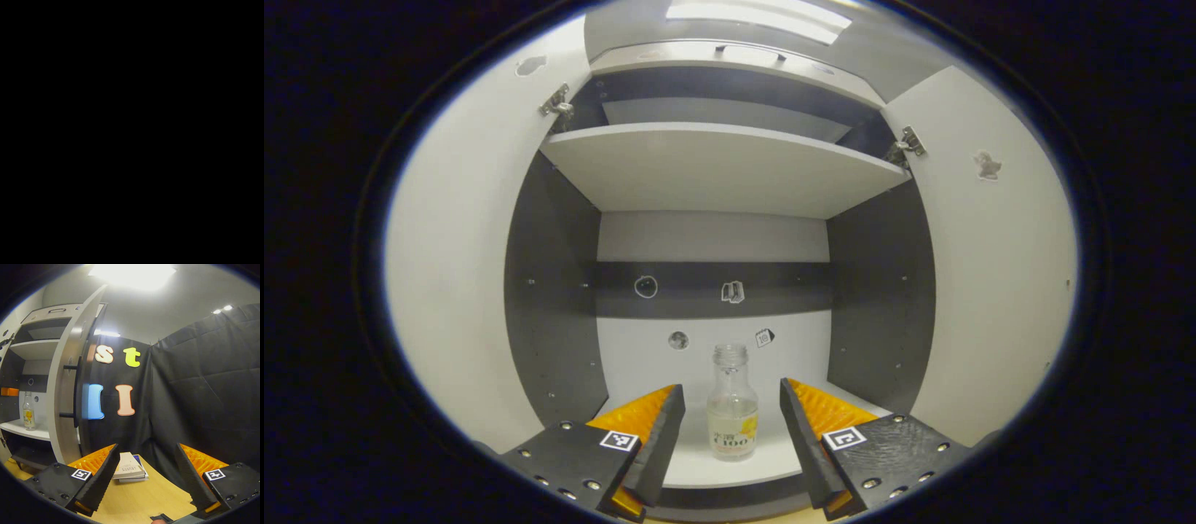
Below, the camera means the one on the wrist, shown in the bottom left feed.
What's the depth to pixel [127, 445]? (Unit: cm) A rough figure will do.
Approximately 98 cm.
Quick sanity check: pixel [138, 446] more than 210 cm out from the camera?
Nope
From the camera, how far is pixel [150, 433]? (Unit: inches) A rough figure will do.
Estimated at 42 in.
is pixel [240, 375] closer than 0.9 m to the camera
Yep
